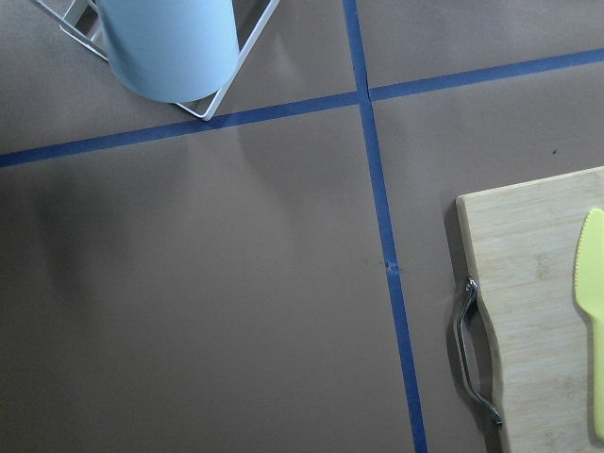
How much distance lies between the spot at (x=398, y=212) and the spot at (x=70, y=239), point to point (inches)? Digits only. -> 10.2
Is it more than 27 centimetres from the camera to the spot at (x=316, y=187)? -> Yes
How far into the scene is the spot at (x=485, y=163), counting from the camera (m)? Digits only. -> 0.337
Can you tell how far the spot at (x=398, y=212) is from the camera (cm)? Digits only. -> 34.0
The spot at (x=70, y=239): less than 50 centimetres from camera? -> Yes
